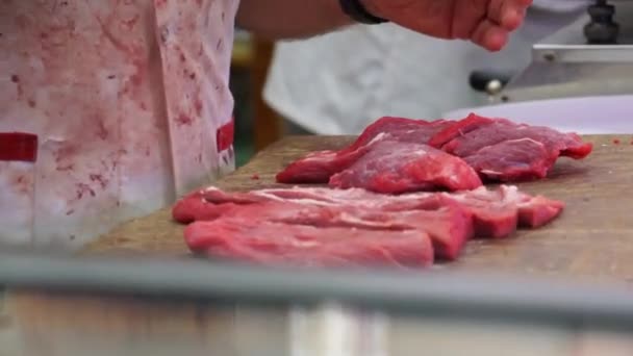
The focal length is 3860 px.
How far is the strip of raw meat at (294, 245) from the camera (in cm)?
305.1
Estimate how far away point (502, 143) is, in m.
3.385
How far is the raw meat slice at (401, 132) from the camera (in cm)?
346.5
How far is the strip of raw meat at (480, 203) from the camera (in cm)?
318.3
